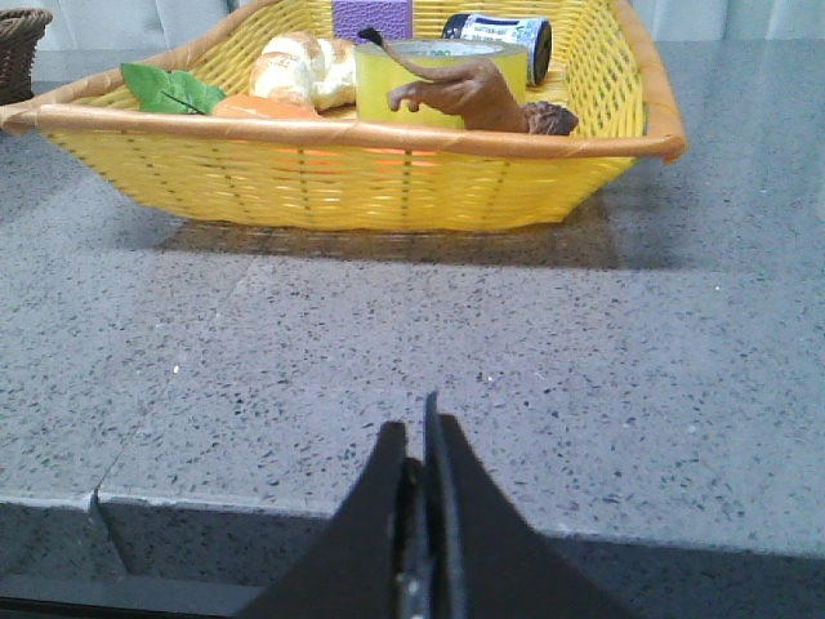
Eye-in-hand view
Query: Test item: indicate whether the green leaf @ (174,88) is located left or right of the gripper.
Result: left
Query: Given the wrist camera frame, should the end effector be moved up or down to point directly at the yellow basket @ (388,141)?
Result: up
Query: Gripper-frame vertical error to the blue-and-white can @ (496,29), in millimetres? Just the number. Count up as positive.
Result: 89
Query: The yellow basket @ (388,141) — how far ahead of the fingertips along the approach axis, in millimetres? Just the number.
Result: 162
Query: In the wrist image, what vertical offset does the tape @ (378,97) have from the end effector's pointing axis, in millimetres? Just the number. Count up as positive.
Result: 49
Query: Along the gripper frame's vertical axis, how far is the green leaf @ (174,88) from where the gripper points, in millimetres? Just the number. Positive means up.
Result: 53
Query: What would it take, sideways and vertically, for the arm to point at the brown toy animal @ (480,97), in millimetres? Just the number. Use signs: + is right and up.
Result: 31, 52
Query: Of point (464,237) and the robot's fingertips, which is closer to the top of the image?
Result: point (464,237)
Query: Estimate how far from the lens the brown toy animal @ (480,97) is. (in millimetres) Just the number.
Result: 313
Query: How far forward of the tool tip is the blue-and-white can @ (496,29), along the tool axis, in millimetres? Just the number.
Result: 425
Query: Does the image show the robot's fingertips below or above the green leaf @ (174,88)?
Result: below
